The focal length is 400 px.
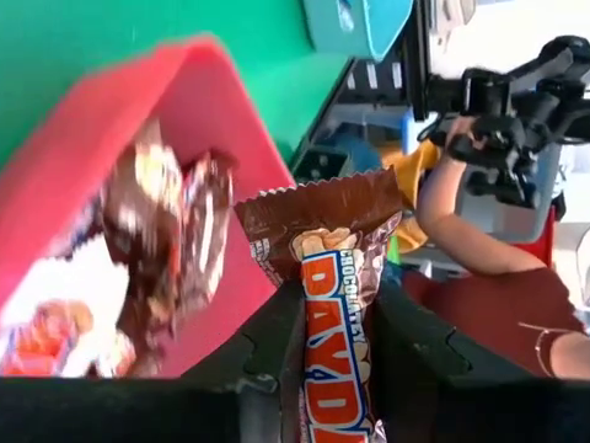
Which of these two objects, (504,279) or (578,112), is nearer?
(578,112)

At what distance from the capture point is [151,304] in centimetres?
17.3

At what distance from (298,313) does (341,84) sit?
40.0cm

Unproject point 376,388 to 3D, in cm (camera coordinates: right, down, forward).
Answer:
(1.7, 3.5, 8.3)

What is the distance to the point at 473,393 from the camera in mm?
47

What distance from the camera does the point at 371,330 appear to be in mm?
86

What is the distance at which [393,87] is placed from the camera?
722mm

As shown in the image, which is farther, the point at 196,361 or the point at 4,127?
the point at 196,361

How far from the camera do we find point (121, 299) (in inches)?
5.93

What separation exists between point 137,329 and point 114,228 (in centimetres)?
5.4

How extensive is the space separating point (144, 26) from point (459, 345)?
0.692 feet

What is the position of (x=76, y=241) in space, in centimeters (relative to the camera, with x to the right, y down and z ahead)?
(-7.4, 0.7, 13.2)

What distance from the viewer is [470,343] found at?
66 mm

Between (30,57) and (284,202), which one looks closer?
(284,202)

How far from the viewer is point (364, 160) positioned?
0.441 meters

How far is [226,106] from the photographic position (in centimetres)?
18.1

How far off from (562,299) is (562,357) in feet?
0.413
